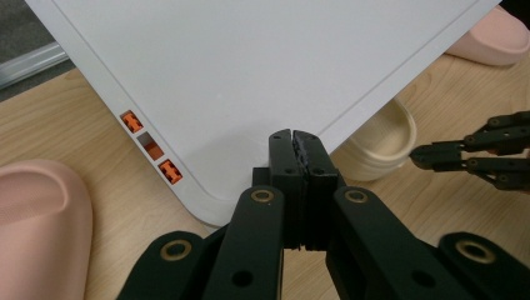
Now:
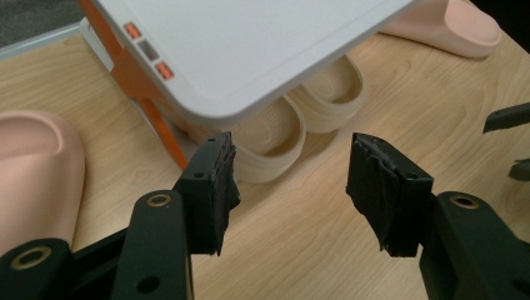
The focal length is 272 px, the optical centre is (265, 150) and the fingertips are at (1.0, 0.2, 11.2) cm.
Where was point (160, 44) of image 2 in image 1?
[164, 136]
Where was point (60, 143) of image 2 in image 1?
[65, 197]
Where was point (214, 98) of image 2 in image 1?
[226, 197]
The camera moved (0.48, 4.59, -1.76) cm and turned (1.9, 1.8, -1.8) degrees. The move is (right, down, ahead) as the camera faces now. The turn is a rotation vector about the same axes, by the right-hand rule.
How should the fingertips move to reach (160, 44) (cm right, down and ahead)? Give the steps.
In image 1: (164, 136)
Lens distortion: small
Corrected for the turn = (164, 136) rotated by (-1.9, -1.8, 1.8) degrees = (155, 142)
Disparity in y = 142 − 44 = 98 px
Pixels from centre = 142 − 150 = -8 px
Depth = (focal length × move down − pixels from centre × move ahead) ÷ disparity = (272 × 4.59 − (-8) × (-1.76)) ÷ 98 = (1248.48 − 14.08) ÷ 98 = 1234.4 ÷ 98 = 12.6 cm
Right of the camera = (x − centre x) × depth ÷ focal length = (160 − 265) × 12.6 ÷ 272 = -4.9 cm
Down from the camera = (y − centre y) × depth ÷ focal length = (44 − 150) × 12.6 ÷ 272 = -4.9 cm
Offset = (right, down, depth) − fingertips = (-4.9, -4.9, 12.6) − (1.0, 0.2, 11.2) = (-5.9, -5.1, 1.4) cm
Between the fingers? no
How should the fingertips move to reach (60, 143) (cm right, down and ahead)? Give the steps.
In image 1: (65, 197)
Lens distortion: small
Corrected for the turn = (65, 197) rotated by (-1.9, -1.8, 1.8) degrees = (49, 201)
Disparity in y = 201 − 143 = 58 px
Pixels from centre = 201 − 150 = 51 px
Depth = (focal length × move down − pixels from centre × move ahead) ÷ disparity = (272 × 4.59 − 51 × (-1.76)) ÷ 58 = (1248.48 − (-89.76)) ÷ 58 = 1338.24 ÷ 58 = 23.1 cm
Right of the camera ≈ -17.6 cm
Down from the camera ≈ -0.6 cm
Offset = (right, down, depth) − fingertips = (-17.6, -0.6, 23.1) − (1.0, 0.2, 11.2) = (-18.6, -0.8, 11.9) cm
Between the fingers? no
